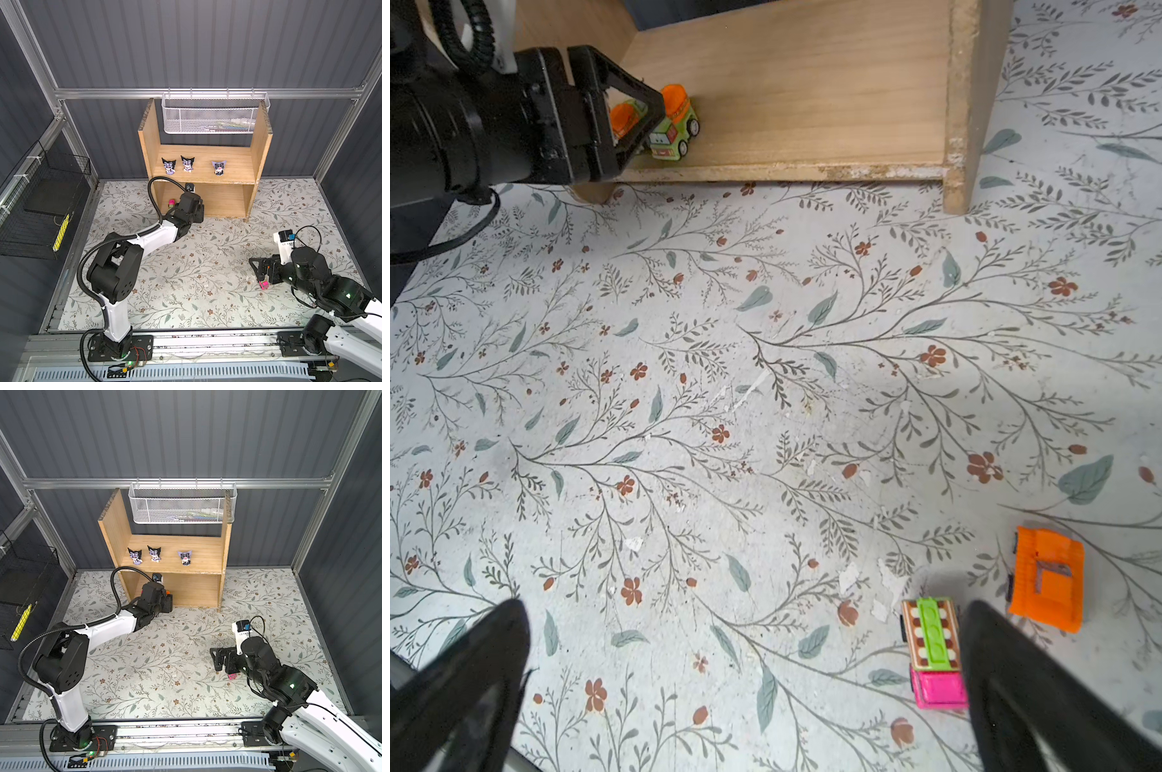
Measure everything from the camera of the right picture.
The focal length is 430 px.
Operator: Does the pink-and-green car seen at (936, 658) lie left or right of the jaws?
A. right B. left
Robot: A.
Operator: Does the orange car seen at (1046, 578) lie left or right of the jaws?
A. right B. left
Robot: A.
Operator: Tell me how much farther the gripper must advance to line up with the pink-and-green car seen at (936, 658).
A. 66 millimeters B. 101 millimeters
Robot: A.
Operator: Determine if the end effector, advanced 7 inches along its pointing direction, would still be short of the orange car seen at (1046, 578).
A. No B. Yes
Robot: A.
